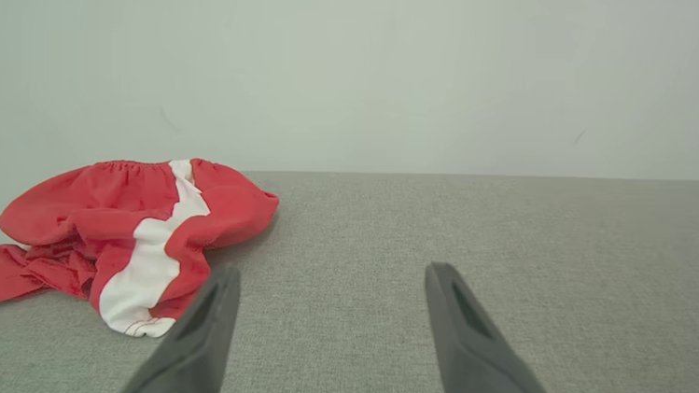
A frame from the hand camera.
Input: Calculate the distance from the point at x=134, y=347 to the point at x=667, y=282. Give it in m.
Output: 0.344m
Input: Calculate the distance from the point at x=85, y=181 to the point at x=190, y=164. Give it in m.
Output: 0.097m
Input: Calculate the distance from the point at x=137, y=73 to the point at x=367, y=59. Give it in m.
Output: 0.322m
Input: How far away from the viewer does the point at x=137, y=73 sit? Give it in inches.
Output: 25.8in
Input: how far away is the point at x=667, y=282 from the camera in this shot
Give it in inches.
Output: 11.8in
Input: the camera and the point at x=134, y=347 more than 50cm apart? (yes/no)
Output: no
